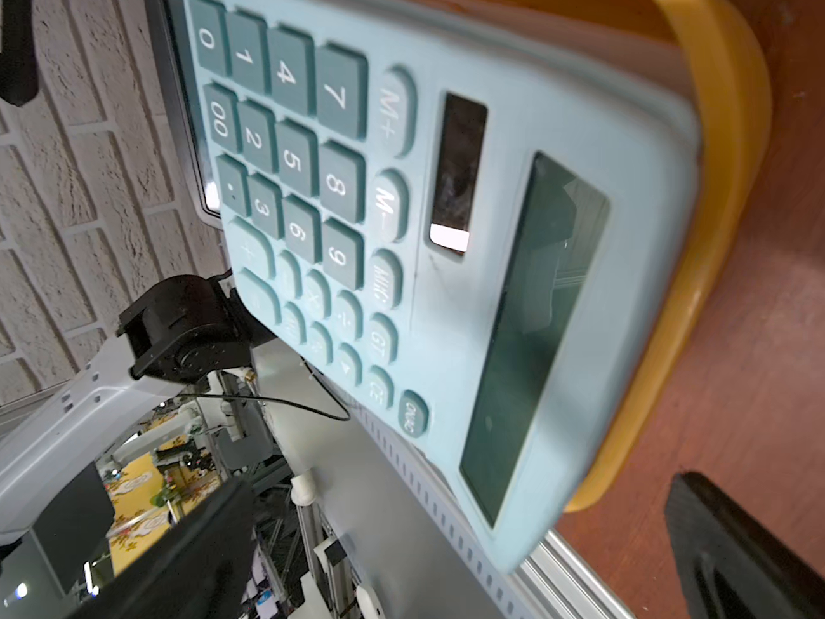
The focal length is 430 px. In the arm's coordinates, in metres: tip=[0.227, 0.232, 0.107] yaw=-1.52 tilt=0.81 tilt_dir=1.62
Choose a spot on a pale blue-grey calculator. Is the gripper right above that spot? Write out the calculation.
Pale blue-grey calculator: at (459, 178)
Where the gripper would land: (514, 458)
Error right in the picture: about -0.019 m
Error up in the picture: about 0.062 m
Picture right, in the arm's axes = (cos(yaw), sin(yaw)) = (cos(-1.52), sin(-1.52)) = (0.051, -0.999)
Picture up, in the arm's axes = (-sin(yaw), cos(yaw)) = (0.999, 0.051)
Move = error right * picture right + error up * picture up = -0.019 * (0.051, -0.999) + 0.062 * (0.999, 0.051) = (0.061, 0.022) m
New position = tip + move = (0.227, 0.232) + (0.061, 0.022) = (0.288, 0.254) m
Length of the move = sqrt(0.061^2 + 0.022^2) = 0.065 m
Lined up (within 0.02 m)? 0.065 >= 0.02, so no
